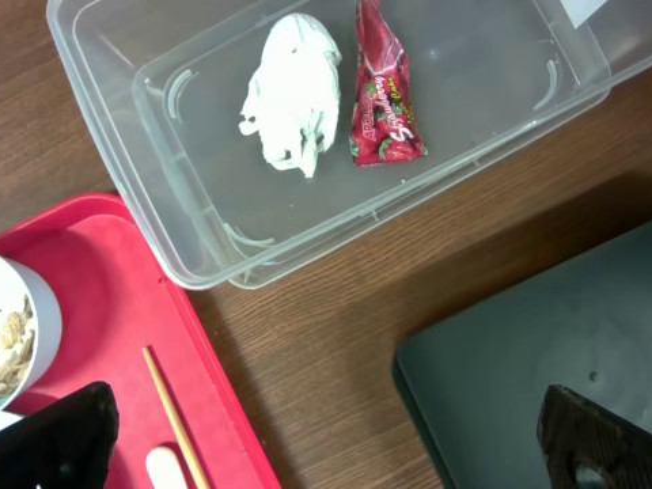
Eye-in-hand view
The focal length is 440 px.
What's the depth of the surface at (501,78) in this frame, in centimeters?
approx. 32.8 centimeters
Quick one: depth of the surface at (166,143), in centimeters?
approx. 32.8 centimeters
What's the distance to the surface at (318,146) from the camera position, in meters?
approx. 0.317 meters
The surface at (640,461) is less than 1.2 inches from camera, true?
nope
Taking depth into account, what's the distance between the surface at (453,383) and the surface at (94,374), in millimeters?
approx. 261 millimeters
